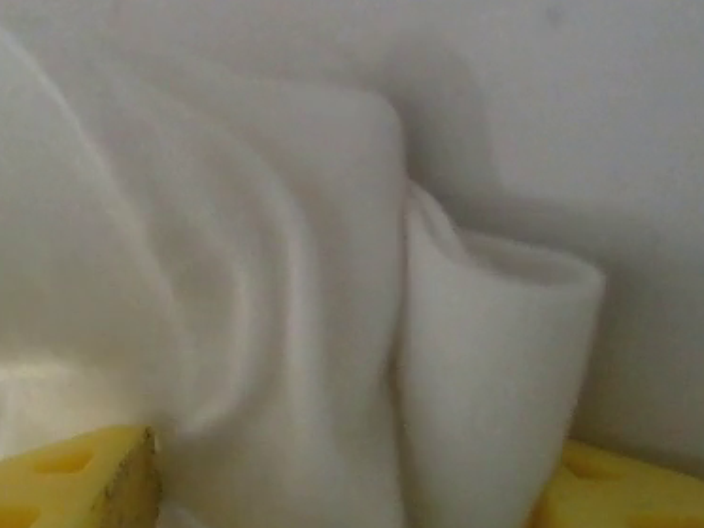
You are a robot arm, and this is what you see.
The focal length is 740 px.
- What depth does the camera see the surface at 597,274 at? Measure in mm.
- ~80 mm
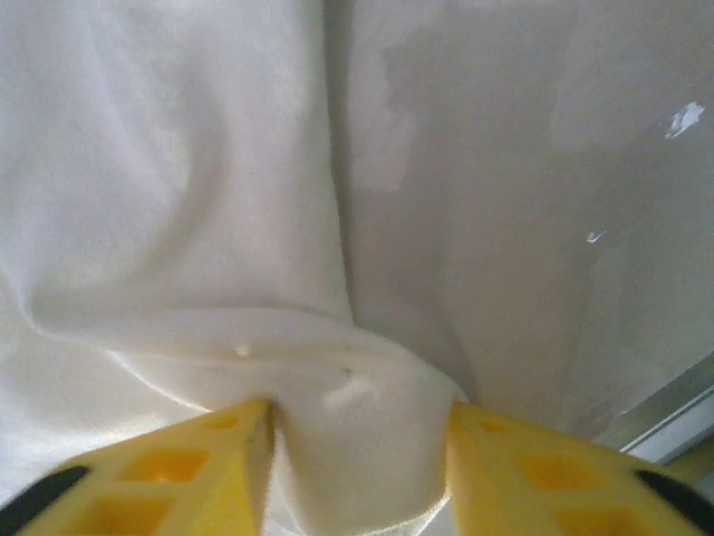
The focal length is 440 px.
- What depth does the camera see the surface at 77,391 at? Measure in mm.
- ~114 mm
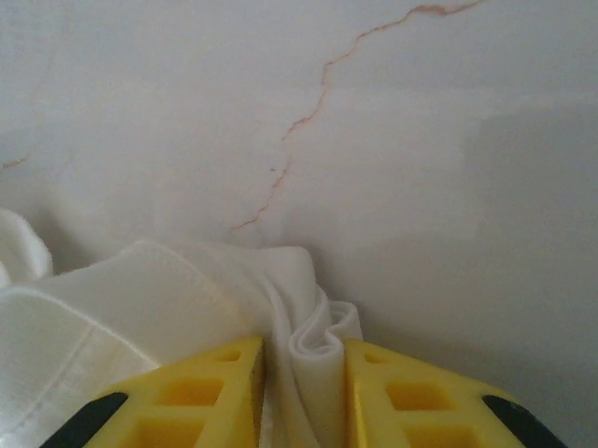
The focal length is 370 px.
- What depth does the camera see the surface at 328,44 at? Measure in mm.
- ~94 mm
